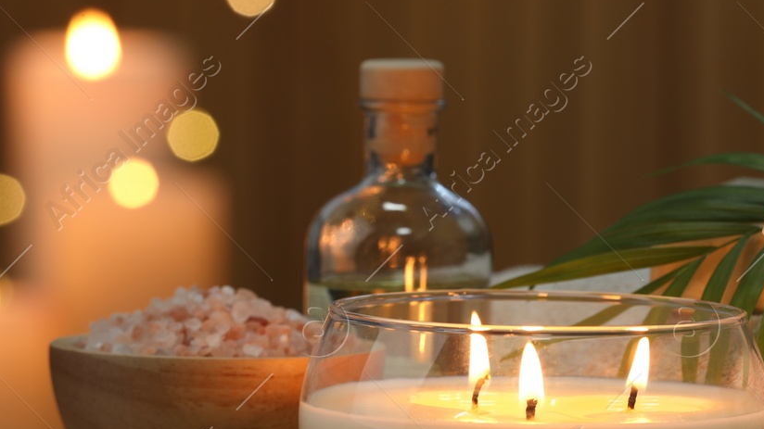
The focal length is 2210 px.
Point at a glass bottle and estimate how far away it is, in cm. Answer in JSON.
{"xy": [396, 202], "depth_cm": 80.5}
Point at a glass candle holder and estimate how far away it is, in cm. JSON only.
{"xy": [535, 415], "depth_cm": 61.8}
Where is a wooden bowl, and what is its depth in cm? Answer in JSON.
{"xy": [184, 424], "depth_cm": 68.6}
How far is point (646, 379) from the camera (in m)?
0.631
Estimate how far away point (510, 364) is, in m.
0.624
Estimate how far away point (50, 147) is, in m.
1.056
